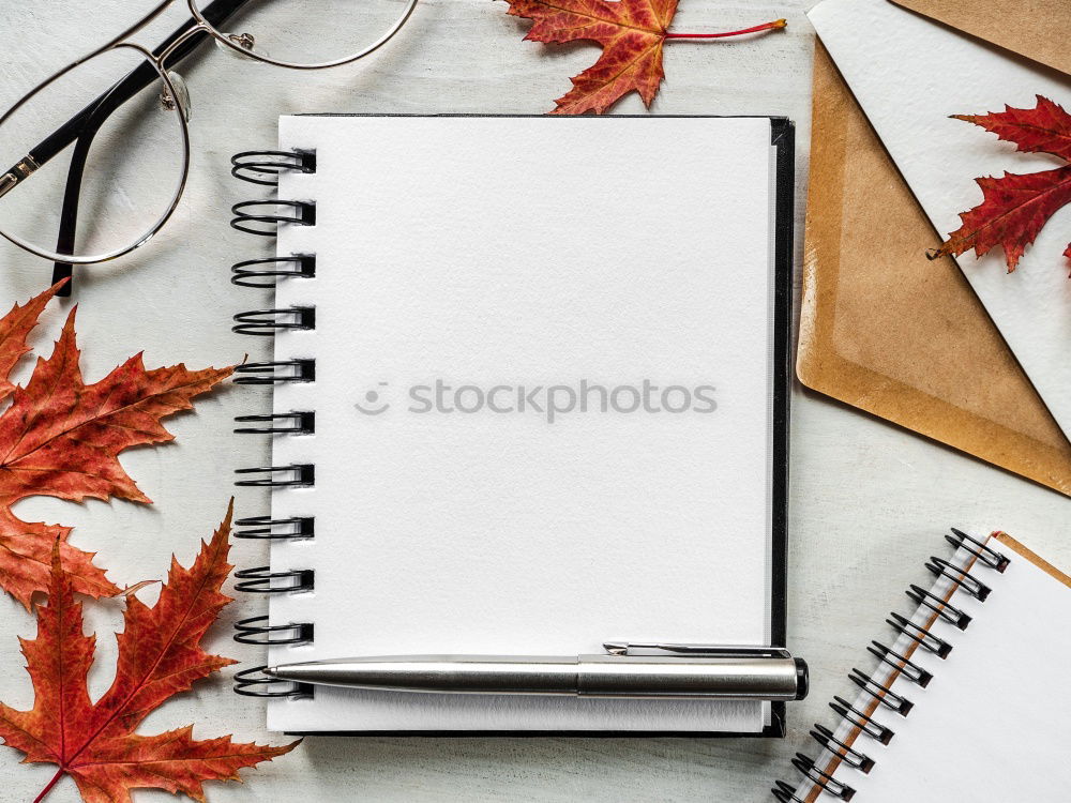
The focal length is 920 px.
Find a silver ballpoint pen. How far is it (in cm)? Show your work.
Pixel: (577, 671)
Edges: (265, 671), (804, 671)
Size in pixels = 804 − 265 = 539 px
True size ≈ 13.2 cm
Distance from the camera = focal length × true size / size in pixels = 920 × 13.2 / 539 = 22.5 cm
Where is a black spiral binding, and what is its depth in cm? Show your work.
Pixel: (273, 421)
Edges: (273, 151), (273, 695)
Size in pixels = 695 − 151 = 544 px
True size ≈ 14.0 cm
Distance from the camera = focal length × true size / size in pixels = 920 × 14.0 / 544 = 23.7 cm
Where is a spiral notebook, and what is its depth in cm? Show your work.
Pixel: (522, 407)
Edges: (474, 732), (560, 120)
Size in pixels = √((560 − 474)² + (732 − 120)²) = 618 px
True size ≈ 15.9 cm
Distance from the camera = focal length × true size / size in pixels = 920 × 15.9 / 618 = 23.7 cm
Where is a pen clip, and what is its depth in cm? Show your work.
Pixel: (691, 650)
Edges: (603, 646), (789, 654)
Size in pixels = √((789 − 603)² + (654 − 646)²) = 186 px
True size ≈ 4.7 cm
Distance from the camera = focal length × true size / size in pixels = 920 × 4.7 / 186 = 23.2 cm
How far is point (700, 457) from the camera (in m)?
0.235
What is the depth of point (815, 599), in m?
0.244
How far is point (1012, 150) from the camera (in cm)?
24.2
